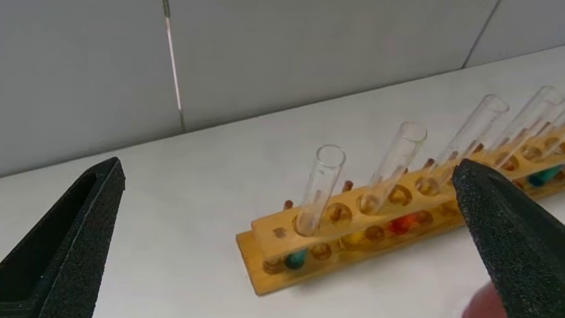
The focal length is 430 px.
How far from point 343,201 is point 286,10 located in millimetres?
210

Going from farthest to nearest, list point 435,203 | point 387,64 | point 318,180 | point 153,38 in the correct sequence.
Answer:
point 387,64, point 153,38, point 435,203, point 318,180

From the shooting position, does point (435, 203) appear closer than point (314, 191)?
No

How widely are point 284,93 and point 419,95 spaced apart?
0.19 metres

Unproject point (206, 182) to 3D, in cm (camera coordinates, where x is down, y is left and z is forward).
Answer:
(2.7, 8.6, 47.4)

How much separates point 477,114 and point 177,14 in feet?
0.90

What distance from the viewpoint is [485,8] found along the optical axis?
0.56 meters

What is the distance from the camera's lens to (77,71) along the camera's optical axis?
404mm

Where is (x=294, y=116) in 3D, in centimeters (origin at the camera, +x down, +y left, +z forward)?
(-5.2, -1.4, 54.8)

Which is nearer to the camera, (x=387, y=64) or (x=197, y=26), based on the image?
(x=197, y=26)

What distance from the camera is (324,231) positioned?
0.35 metres

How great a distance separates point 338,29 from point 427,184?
210 mm

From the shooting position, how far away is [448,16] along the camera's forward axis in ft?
1.79

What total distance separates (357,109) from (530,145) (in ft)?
0.67

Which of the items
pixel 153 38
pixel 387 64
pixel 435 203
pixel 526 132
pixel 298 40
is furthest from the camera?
pixel 387 64

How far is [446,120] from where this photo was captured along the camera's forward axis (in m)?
0.57

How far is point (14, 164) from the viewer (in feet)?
1.49

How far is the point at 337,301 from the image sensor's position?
402 millimetres

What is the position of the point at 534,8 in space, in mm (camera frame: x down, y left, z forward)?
(-198, -331, 596)

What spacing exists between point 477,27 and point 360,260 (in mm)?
359

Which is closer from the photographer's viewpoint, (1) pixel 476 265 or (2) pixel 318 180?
(2) pixel 318 180

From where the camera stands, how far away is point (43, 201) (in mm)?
442

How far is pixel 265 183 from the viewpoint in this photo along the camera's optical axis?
1.578 feet
